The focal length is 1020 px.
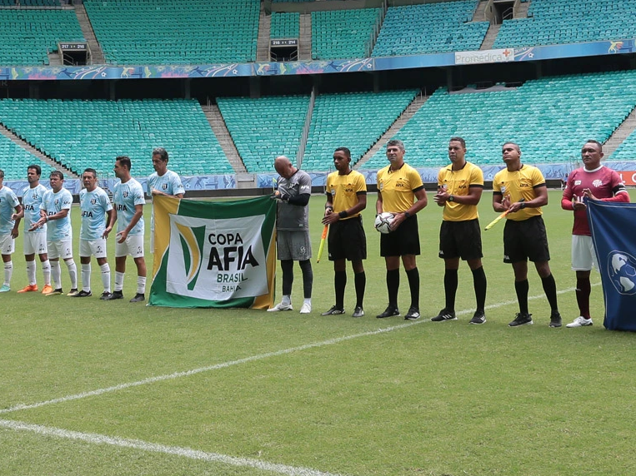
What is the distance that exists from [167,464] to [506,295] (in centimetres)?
753

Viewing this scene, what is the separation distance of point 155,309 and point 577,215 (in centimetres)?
527

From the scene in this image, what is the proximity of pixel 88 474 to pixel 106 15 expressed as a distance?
5508 cm

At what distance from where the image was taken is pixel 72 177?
47.2 metres

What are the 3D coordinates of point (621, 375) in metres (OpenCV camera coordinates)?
(2.21, 1.01, 7.25)

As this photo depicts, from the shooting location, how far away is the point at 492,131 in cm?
4777

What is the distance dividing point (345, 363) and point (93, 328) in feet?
12.3

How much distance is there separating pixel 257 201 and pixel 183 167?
1497 inches

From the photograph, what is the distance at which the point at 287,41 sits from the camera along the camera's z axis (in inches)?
2221

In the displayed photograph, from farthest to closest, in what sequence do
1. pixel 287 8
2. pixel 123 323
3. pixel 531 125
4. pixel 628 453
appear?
pixel 287 8 → pixel 531 125 → pixel 123 323 → pixel 628 453

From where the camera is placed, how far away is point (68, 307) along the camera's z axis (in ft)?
42.6

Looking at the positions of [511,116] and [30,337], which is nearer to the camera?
[30,337]

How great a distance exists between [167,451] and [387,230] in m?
5.22

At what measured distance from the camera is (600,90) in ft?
157

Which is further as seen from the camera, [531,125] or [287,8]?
[287,8]

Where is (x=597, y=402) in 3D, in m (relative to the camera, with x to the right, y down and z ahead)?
(1.80, 1.07, 6.46)

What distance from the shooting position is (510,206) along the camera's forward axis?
9.91 meters

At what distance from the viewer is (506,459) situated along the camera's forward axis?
209 inches

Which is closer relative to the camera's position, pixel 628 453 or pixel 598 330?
pixel 628 453

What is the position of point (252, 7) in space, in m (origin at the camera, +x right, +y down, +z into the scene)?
(-3.67, -13.18, 58.94)

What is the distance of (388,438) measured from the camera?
19.2 feet

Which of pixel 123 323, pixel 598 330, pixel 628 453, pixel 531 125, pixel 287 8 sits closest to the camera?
pixel 628 453

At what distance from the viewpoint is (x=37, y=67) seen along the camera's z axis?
5273 cm
